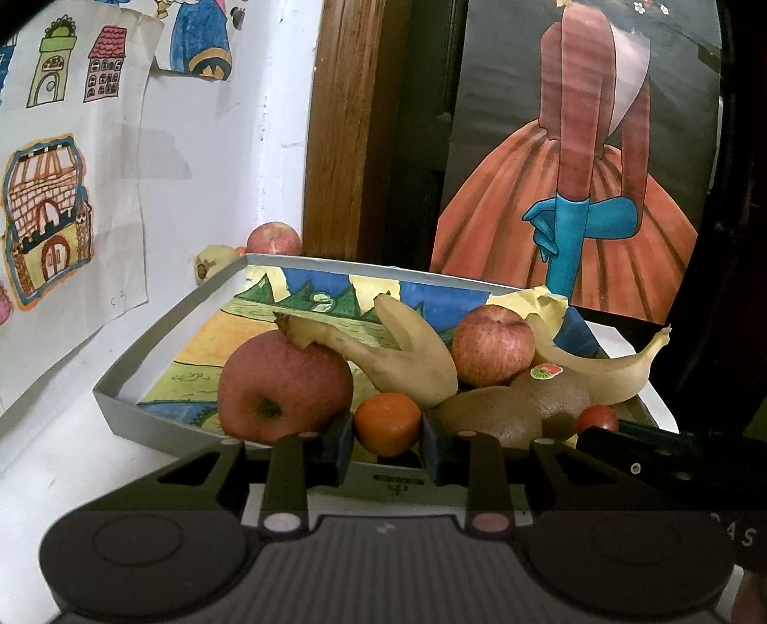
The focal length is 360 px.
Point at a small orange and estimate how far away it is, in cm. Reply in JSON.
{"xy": [387, 423], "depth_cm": 14.0}
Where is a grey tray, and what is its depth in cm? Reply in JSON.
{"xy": [158, 331], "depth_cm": 22.9}
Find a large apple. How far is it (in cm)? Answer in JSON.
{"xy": [283, 384], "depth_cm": 15.3}
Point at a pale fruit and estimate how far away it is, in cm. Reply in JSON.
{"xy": [214, 257], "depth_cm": 33.4}
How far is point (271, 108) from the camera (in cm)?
38.2
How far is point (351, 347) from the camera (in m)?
0.168
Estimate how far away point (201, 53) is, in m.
0.231
